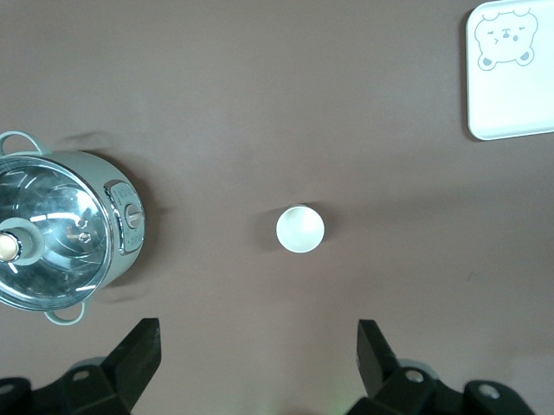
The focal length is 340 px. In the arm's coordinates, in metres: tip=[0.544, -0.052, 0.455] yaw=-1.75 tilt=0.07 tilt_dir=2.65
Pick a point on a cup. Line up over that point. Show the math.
Cup: pixel (300, 226)
Going straight down, the gripper lands at: (279, 207)
Offset right in the picture: about 0.035 m
Offset up in the picture: about -0.022 m
Picture right, in the arm's axes = (cos(yaw), sin(yaw)) = (cos(-1.75), sin(-1.75)) = (-0.178, -0.984)
Picture up, in the arm's axes = (-sin(yaw), cos(yaw)) = (0.984, -0.178)
Move = offset right * picture right + offset up * picture up = 0.035 * (-0.178, -0.984) + (-0.022) * (0.984, -0.178) = (-0.028, -0.031) m
Goal = tip + move = (0.544, -0.052) + (-0.028, -0.031) = (0.516, -0.083) m
Length of the move = sqrt((-0.028)^2 + (-0.031)^2) = 0.042 m
Lined up before the move (within 0.02 m)? 0.042 >= 0.02, so no
